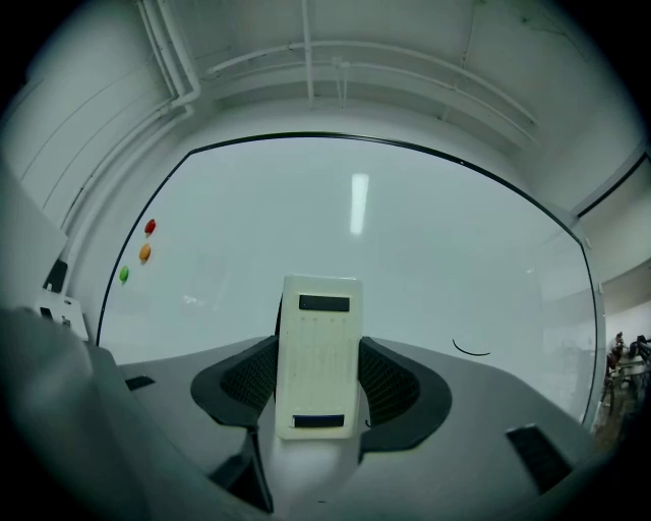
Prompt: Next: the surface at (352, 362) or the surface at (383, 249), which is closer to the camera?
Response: surface at (352, 362)

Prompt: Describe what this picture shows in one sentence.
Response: A gripper with black fingers holds a pale rectangular block in front of a whiteboard that has a short curved dark line on it and red, orange and green pieces at its left side.

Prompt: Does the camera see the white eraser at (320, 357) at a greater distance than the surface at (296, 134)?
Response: no

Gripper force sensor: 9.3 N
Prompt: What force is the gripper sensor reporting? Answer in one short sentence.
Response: The gripper force sensor reports 9.3 N.

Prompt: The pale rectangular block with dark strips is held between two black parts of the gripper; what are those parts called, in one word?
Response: Fingers

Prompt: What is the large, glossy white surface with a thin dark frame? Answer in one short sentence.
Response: It is a whiteboard.

